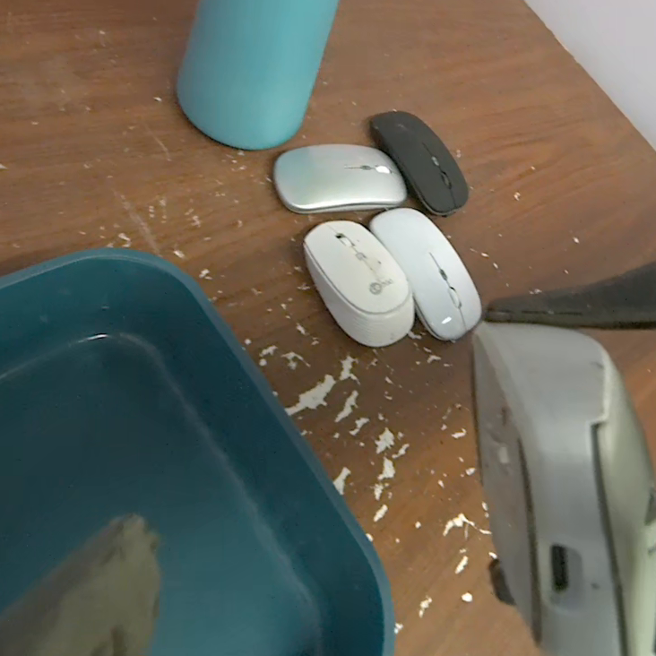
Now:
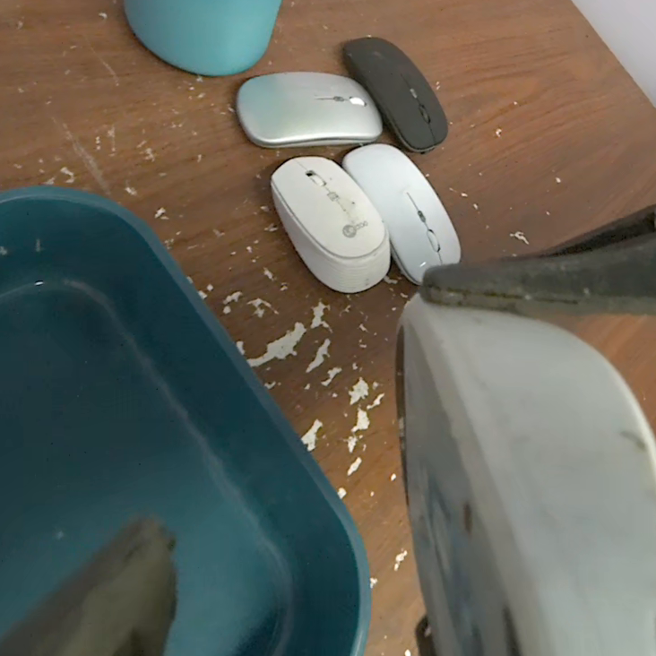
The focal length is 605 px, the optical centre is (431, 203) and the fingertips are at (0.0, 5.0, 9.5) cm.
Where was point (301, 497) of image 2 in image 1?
[331, 537]
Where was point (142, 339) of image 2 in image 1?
[187, 388]
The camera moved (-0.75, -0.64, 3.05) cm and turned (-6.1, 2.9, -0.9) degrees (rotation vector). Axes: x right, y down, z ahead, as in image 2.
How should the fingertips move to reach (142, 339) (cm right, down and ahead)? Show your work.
Match in image 1: (187, 388)
Lens distortion: small, but non-square pixels can throw off triangulation
Estimated depth ≈ 30.6 cm
Right of the camera ≈ -14.6 cm
Down from the camera ≈ 6.4 cm
From the fingertips = (right, down, depth) − fingertips = (-14.6, 6.4, 30.6) − (0.0, 5.0, 9.5) = (-14.6, 1.4, 21.1) cm
Would the fingertips close on that exact spot? no
